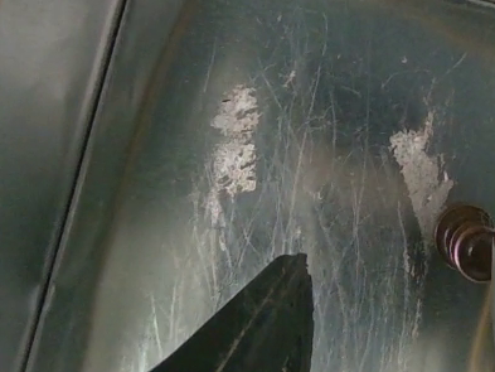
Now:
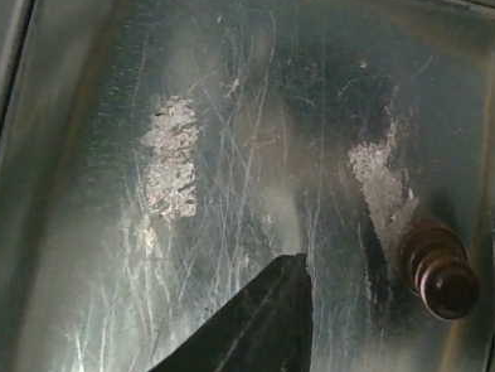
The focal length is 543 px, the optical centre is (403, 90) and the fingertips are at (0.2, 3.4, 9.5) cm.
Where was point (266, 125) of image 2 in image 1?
[318, 112]
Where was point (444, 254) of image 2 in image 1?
[475, 224]
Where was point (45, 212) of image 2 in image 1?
[127, 184]
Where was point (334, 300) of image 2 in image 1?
[375, 271]
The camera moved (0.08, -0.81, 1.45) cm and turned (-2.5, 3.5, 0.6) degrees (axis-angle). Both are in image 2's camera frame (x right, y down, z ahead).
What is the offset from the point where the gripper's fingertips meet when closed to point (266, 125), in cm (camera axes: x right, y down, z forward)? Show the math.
Same point in image 1: (318, 112)
Lens distortion: small
Corrected for the turn = (318, 112) rotated by (2.5, -3.5, -0.6) degrees = (284, 89)
Disparity in y = 89 − 125 = -36 px
Pixels from centre = 89 − 90 = -1 px
Depth = (focal length × move down − pixels from centre × move ahead) / disparity = (543 × (-0.81) − (-1) × 1.45) / (-36) = (-439.83 − (-1.45)) / (-36) = -438.38 / (-36) = 12.2 cm
Right of the camera = (x − centre x) × depth / focal length = (266 − 403) × 12.2 / 543 = -3.1 cm
Down from the camera = (y − centre y) × depth / focal length = (125 − 90) × 12.2 / 543 = 0.8 cm
Offset = (right, down, depth) − fingertips = (-3.1, 0.8, 12.2) − (0.2, 3.4, 9.5) = (-3.3, -2.6, 2.7) cm
Is that point where the fingertips would close? no
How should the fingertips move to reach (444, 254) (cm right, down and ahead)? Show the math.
Same point in image 1: (475, 224)
Lens distortion: small
Corrected for the turn = (475, 224) rotated by (2.5, -3.5, -0.6) degrees = (442, 198)
Disparity in y = 198 − 254 = -56 px
Pixels from centre = 198 − 90 = 108 px
Depth = (focal length × move down − pixels from centre × move ahead) / disparity = (543 × (-0.81) − 108 × 1.45) / (-56) = (-439.83 − 156.6) / (-56) = -596.43 / (-56) = 10.7 cm
Right of the camera = (x − centre x) × depth / focal length = (444 − 403) × 10.7 / 543 = 0.8 cm
Down from the camera = (y − centre y) × depth / focal length = (254 − 90) × 10.7 / 543 = 3.2 cm
Offset = (right, down, depth) − fingertips = (0.8, 3.2, 10.7) − (0.2, 3.4, 9.5) = (0.6, -0.2, 1.2) cm
Is that point where the fingertips would close? maybe
